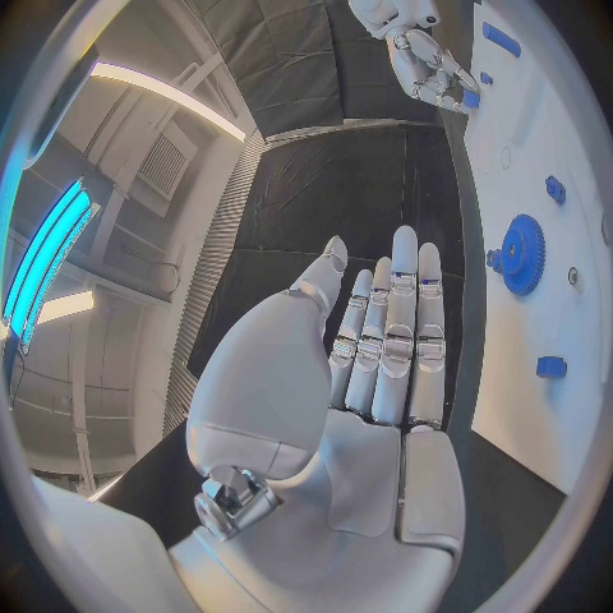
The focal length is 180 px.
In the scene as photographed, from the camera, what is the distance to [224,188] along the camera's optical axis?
55.65 inches

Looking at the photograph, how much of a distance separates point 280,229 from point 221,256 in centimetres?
52.8

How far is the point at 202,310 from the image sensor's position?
3.761 feet

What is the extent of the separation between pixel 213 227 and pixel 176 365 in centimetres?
101.3

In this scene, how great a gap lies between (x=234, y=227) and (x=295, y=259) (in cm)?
62.9

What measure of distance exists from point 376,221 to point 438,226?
0.938 feet

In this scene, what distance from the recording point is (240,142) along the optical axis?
1.477m

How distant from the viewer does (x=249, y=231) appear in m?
1.059

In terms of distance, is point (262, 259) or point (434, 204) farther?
point (262, 259)

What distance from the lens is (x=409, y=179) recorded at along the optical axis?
26.26 inches

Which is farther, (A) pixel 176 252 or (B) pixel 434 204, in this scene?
(A) pixel 176 252

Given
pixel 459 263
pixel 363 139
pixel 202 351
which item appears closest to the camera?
pixel 459 263

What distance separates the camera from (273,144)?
1.170 metres

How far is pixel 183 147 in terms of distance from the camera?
4.340 feet

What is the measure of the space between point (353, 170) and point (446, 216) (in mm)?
517

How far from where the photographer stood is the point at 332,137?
92.0 centimetres

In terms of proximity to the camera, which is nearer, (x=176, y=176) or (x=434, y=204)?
(x=434, y=204)

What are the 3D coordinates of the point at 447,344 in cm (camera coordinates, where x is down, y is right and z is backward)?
(10.3, 51.3, -51.0)

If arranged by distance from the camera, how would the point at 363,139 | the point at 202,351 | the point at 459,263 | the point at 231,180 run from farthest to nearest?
the point at 231,180
the point at 202,351
the point at 363,139
the point at 459,263

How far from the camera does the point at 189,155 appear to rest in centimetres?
142.4

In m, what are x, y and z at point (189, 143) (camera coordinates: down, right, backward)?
(-1.555, -1.396, -1.366)

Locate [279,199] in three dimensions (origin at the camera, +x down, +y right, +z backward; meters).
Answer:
(-0.554, -0.189, -0.994)

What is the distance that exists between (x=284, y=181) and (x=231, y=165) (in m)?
0.932
